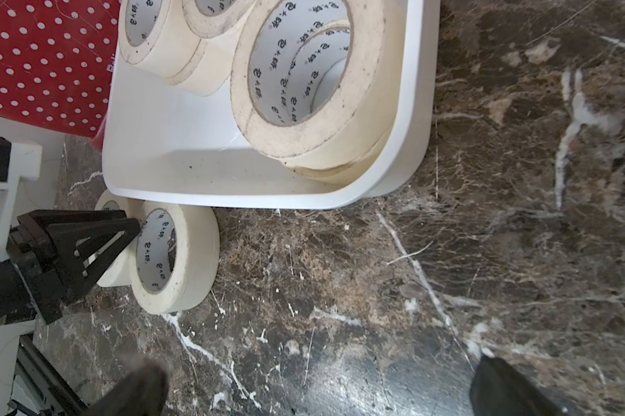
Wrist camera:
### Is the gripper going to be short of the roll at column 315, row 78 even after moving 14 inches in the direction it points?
no

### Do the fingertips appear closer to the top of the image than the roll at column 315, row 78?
no

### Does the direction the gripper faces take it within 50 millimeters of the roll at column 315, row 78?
yes

